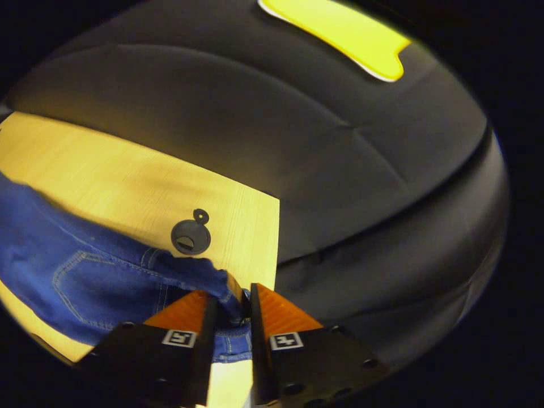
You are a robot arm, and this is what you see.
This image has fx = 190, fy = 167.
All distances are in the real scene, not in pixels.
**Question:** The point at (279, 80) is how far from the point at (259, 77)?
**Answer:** approx 2.4 cm

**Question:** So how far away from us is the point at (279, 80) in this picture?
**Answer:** That's 17.4 cm.

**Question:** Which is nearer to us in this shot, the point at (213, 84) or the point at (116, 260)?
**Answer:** The point at (116, 260) is nearer.

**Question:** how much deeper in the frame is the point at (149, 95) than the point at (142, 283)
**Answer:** 5.8 cm more distance.

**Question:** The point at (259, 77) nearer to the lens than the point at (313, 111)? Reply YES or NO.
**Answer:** YES

